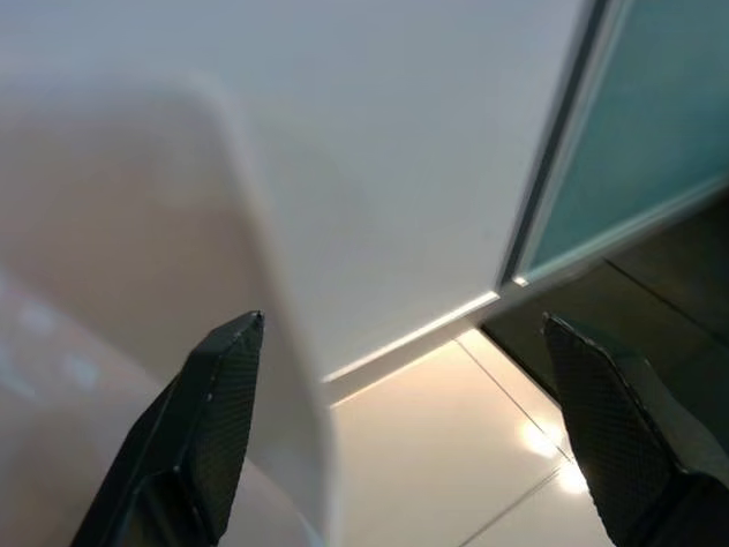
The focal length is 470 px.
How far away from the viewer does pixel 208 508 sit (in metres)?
0.075

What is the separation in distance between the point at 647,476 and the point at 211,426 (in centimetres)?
6.9

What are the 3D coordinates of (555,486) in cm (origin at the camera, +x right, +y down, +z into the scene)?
(35.2, 39.3, 86.1)

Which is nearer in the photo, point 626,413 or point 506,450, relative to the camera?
point 626,413

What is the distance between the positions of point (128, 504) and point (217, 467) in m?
0.018

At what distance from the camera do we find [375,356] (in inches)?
39.41

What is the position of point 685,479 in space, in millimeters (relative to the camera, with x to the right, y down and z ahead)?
(45, 29, 66)

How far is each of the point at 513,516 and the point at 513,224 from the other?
22.41 inches

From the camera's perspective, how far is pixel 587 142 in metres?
0.982

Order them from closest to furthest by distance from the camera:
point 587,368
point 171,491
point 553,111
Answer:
point 171,491
point 587,368
point 553,111

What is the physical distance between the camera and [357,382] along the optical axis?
1018 millimetres

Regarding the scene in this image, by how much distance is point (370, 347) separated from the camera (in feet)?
3.220

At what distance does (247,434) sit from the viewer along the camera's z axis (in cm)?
9.7

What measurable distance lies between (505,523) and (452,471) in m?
0.121

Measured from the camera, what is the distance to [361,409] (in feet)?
3.218

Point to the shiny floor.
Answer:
[459,434]

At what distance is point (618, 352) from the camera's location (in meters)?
0.086

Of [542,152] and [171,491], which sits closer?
[171,491]
